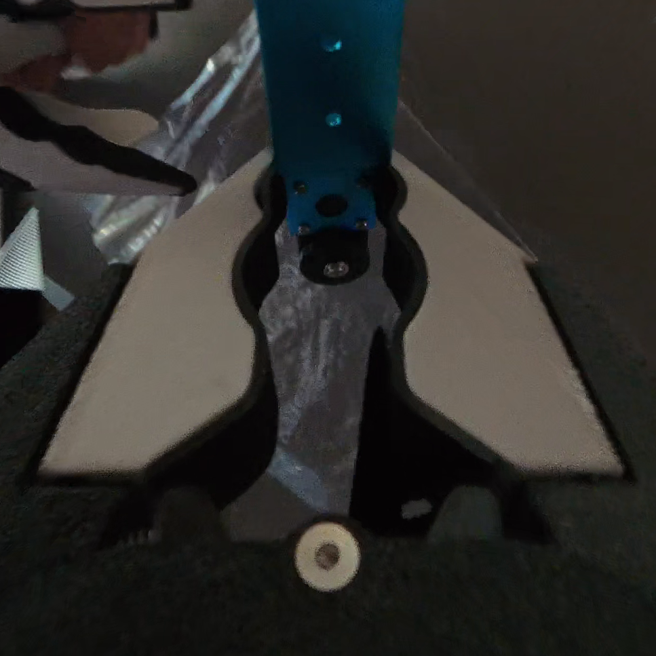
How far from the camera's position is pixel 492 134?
0.19 meters

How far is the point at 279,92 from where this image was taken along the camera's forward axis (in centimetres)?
9.7

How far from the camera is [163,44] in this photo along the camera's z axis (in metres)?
0.29

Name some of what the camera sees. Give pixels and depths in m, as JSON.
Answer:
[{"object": "blue metal bracket", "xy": [328, 14], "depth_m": 0.083}]

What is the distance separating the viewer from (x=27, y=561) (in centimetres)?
6.2

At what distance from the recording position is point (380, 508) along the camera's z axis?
20.9 centimetres

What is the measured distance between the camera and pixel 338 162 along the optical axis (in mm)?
112

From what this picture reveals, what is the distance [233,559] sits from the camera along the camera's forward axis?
2.27 inches

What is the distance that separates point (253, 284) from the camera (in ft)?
0.34
